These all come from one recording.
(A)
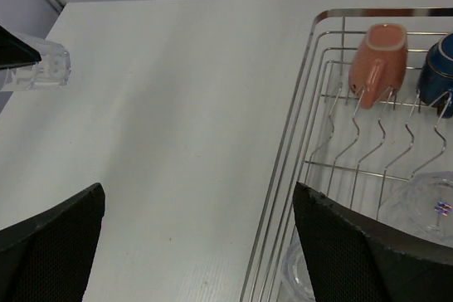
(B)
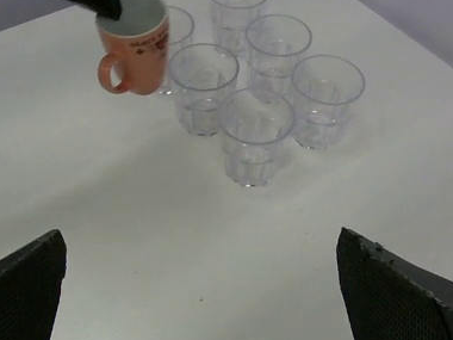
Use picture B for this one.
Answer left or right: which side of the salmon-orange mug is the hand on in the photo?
right

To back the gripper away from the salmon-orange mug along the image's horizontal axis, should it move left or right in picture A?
left

